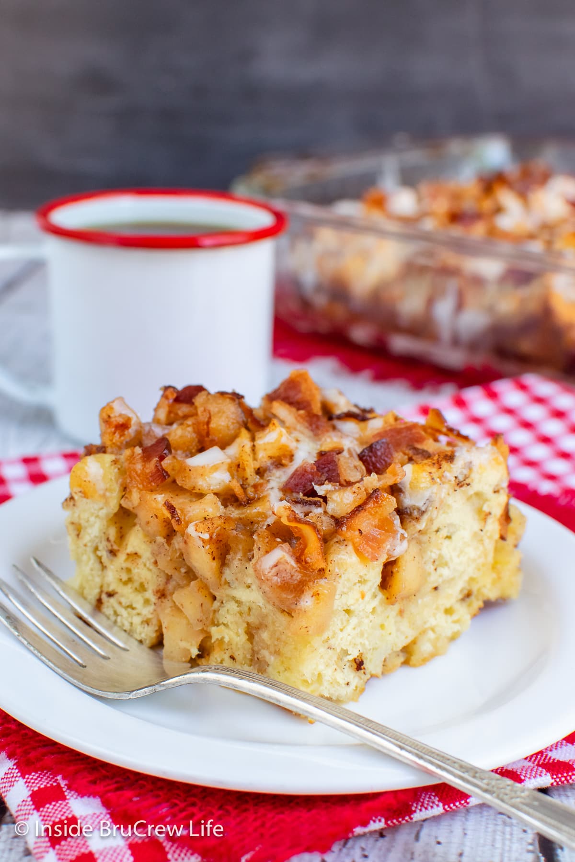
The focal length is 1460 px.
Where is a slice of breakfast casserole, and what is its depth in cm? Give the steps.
Pixel: (291, 533)
Endpoints: (67, 512), (519, 557)
Apparent span = √((519 − 67)² + (557 − 512)²) = 454 px
True span ≈ 11.0 cm
Depth = focal length × true span / apparent span = 1460 × 11.0 / 454 = 35.4 cm
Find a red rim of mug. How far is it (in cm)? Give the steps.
Pixel: (160, 239)
Endpoints: (36, 218), (286, 225)
Apparent span = √((286 − 36)² + (225 − 218)²) = 250 px
True span ≈ 8.0 cm
Depth = focal length × true span / apparent span = 1460 × 8.0 / 250 = 46.7 cm
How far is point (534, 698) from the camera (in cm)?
32.6
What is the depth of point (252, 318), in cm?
48.9
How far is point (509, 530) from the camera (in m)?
0.38
